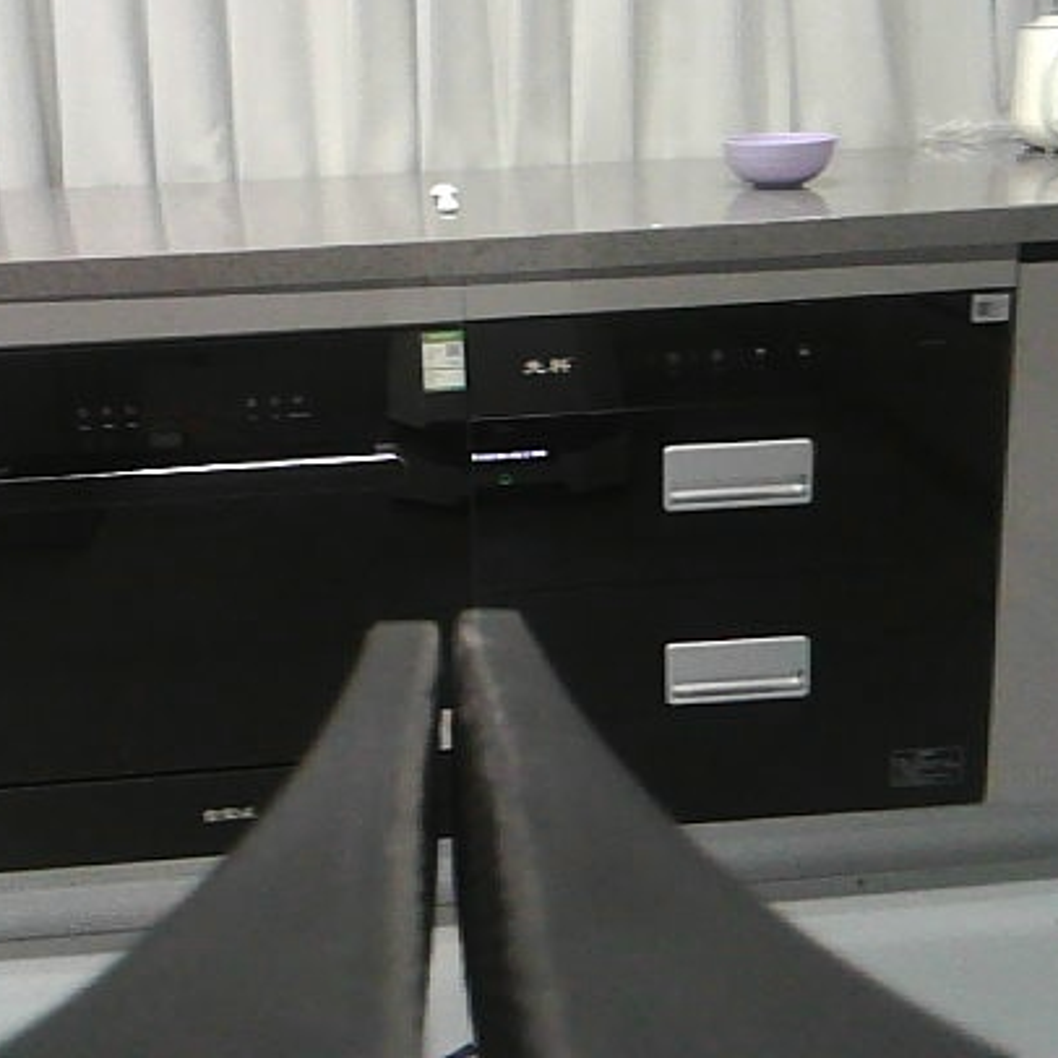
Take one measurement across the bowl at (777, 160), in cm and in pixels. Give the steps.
Physical size ≈ 11.6 cm
Edge pixels: (725, 160), (827, 160)
Apparent size = 827 - 725 = 102 px
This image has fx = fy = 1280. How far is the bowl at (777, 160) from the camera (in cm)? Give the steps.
Depth = focal length * physical size / apparent size = 1280 * 11.6 / 102 = 145.6 cm
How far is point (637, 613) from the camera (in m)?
1.45
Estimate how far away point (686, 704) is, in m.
1.49
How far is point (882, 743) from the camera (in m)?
1.51
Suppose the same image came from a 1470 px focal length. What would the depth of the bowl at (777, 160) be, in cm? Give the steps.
Depth = focal length * physical size / apparent size = 1470 * 11.6 / 102 = 167.2 cm
